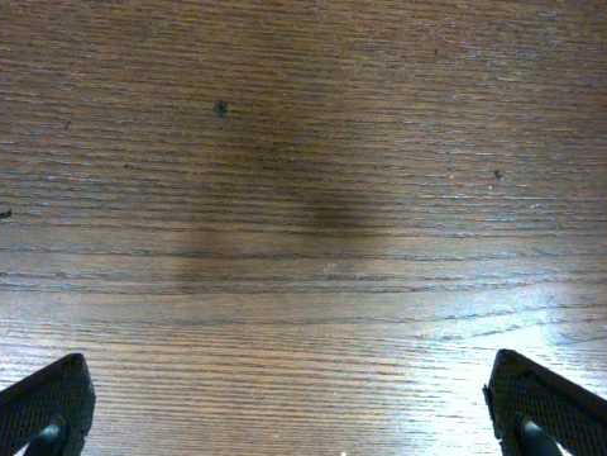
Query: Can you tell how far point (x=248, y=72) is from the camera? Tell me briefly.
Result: Somewhere near 111 millimeters.
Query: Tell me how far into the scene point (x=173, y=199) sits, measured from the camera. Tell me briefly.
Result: Roughly 117 millimeters from the viewpoint.
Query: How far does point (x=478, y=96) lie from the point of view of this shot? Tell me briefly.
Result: Approximately 117 millimeters.
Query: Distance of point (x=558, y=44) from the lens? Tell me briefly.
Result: Estimated at 115 millimeters.
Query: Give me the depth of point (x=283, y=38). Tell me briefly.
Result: Looks like 110 millimeters.
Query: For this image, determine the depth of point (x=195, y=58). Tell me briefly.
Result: Depth: 110 millimeters.
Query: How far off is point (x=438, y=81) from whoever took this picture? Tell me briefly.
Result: Roughly 115 millimeters from the viewpoint.
